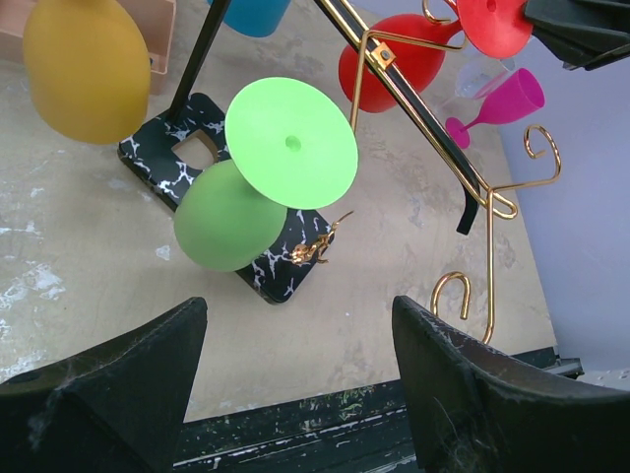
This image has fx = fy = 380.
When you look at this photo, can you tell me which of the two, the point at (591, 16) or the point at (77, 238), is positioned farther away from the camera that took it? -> the point at (77, 238)
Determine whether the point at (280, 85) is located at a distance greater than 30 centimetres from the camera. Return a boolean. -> false
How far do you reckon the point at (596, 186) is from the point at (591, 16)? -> Best guess: 61.7 centimetres.
